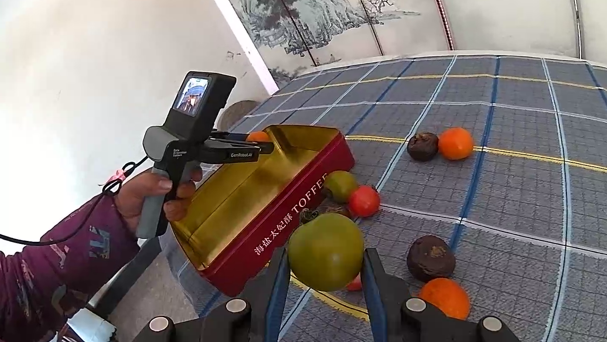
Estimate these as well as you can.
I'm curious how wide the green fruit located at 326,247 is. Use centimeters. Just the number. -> 3.4
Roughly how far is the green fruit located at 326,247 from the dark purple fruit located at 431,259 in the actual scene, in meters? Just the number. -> 0.112
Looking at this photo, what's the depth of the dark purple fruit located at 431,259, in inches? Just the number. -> 7.0
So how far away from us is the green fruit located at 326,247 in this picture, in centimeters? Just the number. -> 10.2
